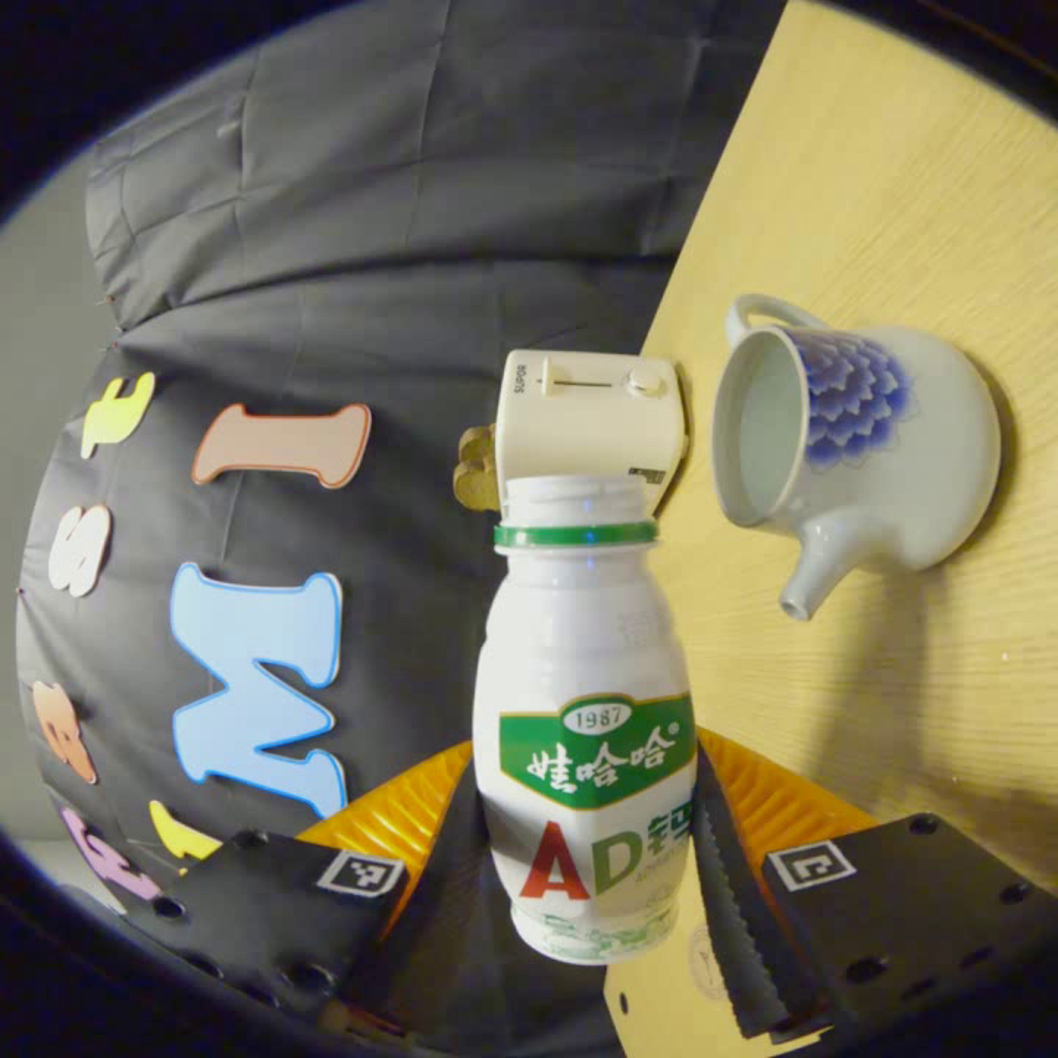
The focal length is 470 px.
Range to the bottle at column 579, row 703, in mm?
89 mm

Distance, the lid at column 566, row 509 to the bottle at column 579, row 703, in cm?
4.5 cm

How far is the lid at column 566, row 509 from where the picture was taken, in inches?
3.8 in

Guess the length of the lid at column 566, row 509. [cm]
3.0 cm

